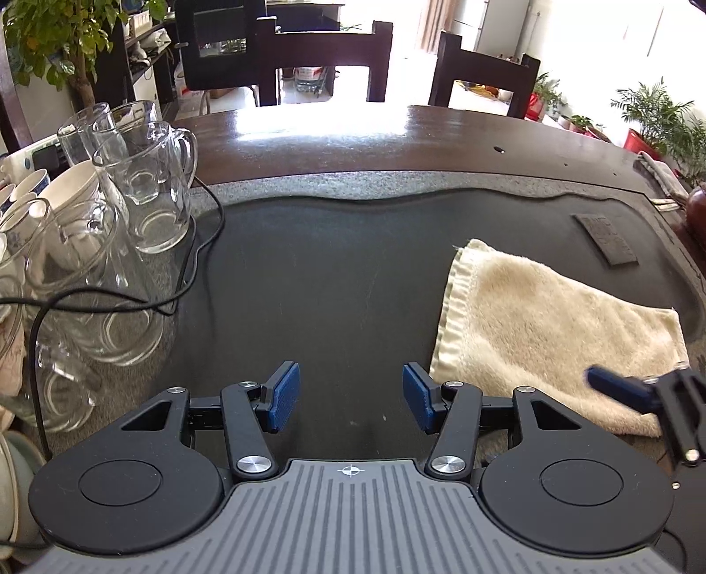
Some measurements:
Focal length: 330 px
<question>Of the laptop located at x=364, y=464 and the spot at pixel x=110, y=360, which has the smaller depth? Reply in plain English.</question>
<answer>I can't spot any laptop.</answer>
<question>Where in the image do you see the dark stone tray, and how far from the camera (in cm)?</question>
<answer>x=331, y=274, 26.5 cm</answer>
